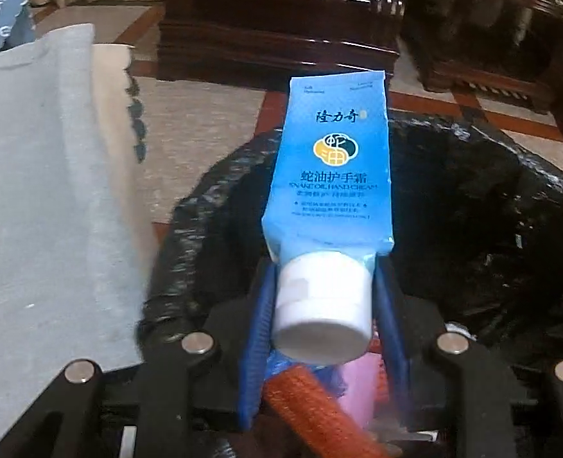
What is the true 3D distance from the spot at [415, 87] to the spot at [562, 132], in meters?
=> roughly 0.69 meters
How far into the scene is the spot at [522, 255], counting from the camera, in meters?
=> roughly 0.31 meters
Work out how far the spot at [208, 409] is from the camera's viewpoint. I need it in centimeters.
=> roughly 7 centimeters
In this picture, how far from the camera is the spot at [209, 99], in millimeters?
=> roughly 1228 millimeters
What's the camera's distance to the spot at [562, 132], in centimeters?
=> roughly 133 centimeters
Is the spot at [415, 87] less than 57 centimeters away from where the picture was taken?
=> no
